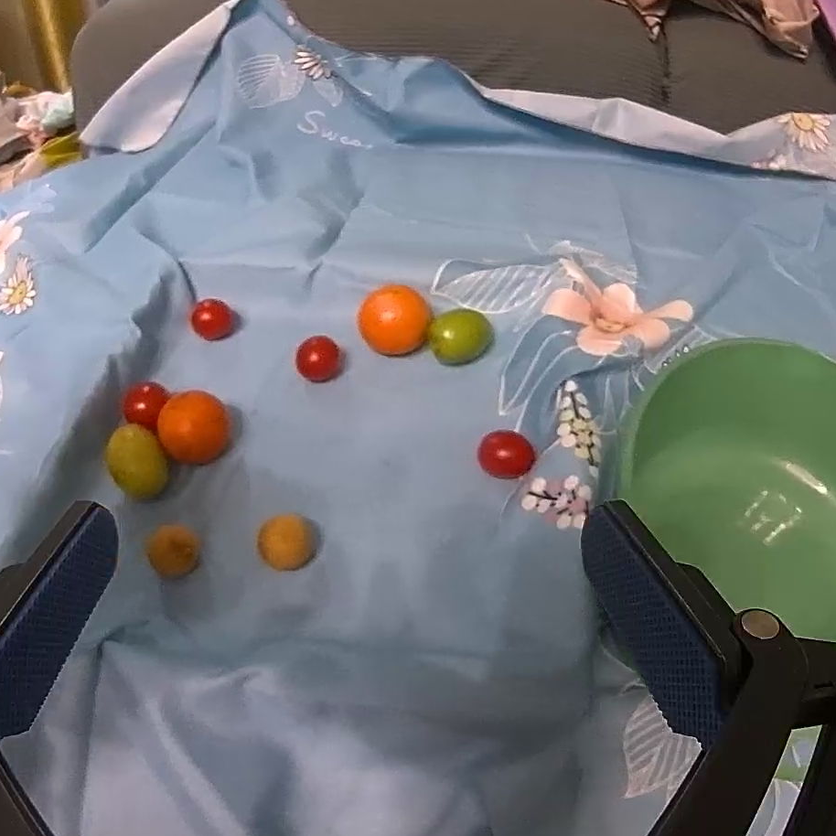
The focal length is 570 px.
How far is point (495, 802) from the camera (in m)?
0.161
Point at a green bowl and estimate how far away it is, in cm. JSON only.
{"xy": [804, 502], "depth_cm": 23.5}
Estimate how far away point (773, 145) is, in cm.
45.4
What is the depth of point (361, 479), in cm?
30.0
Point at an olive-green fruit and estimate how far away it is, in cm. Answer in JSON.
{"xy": [138, 461], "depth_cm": 28.2}
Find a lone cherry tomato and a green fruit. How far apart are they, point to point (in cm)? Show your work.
Lone cherry tomato: at (507, 454), depth ≈ 28.2 cm
Green fruit: at (458, 335), depth ≈ 34.2 cm
Offset across the image ≈ 6.4 cm
Depth offset = 34.2 − 28.2 = 6.0 cm
Total distance = √(offset across the image² + depth offset²) = √(6.4² + 6.0²) = 8.8 cm
